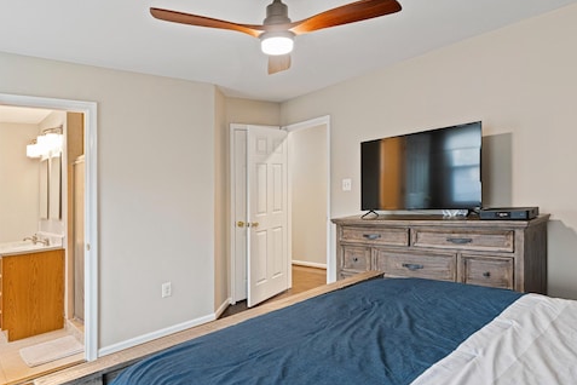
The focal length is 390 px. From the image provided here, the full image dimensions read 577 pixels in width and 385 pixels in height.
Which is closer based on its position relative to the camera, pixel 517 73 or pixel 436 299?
pixel 436 299

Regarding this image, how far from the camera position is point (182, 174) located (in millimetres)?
3777

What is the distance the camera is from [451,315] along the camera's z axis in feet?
4.70

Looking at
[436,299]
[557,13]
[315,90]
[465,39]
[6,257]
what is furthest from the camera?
[315,90]

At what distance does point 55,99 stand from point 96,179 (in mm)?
677

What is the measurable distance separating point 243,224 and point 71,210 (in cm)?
178

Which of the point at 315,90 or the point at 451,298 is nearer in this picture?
the point at 451,298

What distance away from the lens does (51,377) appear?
1.21 meters

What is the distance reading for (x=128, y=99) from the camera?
3453mm

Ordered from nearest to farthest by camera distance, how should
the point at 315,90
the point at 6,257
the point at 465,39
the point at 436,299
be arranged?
1. the point at 436,299
2. the point at 465,39
3. the point at 6,257
4. the point at 315,90

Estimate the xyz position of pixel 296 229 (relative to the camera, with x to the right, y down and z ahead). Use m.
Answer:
(0.15, 0.63, 6.74)

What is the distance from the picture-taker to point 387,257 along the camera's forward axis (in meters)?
3.07

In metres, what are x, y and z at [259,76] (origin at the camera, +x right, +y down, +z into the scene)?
(-0.28, -1.12, 3.78)

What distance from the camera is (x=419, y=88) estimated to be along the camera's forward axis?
3473 mm

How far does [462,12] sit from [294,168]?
4444mm

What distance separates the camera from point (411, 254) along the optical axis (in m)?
2.92

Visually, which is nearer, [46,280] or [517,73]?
[517,73]

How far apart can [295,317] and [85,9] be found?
85.1 inches

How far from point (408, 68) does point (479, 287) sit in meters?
2.38

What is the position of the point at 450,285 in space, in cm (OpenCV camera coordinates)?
(78, 44, 187)

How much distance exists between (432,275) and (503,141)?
1182 mm

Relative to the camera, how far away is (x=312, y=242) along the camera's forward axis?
6.54 meters

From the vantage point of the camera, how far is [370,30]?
9.40 ft
